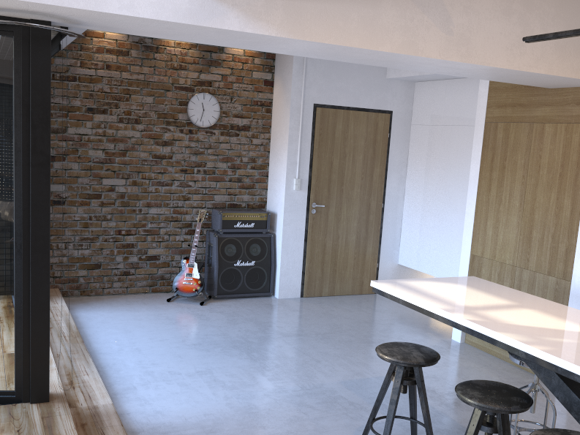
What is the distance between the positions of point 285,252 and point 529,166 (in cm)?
282

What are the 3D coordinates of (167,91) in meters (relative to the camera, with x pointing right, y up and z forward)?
(-1.26, 1.30, 6.74)

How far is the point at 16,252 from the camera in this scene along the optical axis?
3.47 meters

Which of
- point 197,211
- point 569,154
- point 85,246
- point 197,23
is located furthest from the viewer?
point 197,211

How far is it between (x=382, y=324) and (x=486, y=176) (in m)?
1.76

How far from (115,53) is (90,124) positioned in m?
0.74

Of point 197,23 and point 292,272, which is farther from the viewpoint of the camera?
point 292,272

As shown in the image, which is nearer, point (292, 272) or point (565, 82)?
point (565, 82)

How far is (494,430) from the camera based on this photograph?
2965 millimetres

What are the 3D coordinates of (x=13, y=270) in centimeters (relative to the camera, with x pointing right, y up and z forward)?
(-149, -29, 350)

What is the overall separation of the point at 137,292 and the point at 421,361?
4185 mm

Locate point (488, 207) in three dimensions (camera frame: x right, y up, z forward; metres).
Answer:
(1.71, 0.08, 5.59)

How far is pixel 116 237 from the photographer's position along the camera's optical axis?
22.0 feet

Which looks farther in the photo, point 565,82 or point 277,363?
point 277,363

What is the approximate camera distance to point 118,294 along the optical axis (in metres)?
6.80

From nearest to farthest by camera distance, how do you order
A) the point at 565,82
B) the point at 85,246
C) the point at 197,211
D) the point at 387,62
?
1. the point at 387,62
2. the point at 565,82
3. the point at 85,246
4. the point at 197,211

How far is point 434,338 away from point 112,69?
407 centimetres

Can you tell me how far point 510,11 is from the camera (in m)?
3.97

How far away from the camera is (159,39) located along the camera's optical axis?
21.8ft

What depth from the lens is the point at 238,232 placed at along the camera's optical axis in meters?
7.03

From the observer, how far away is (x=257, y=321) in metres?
6.17

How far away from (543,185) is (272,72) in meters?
3.33

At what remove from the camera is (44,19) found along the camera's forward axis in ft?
10.8
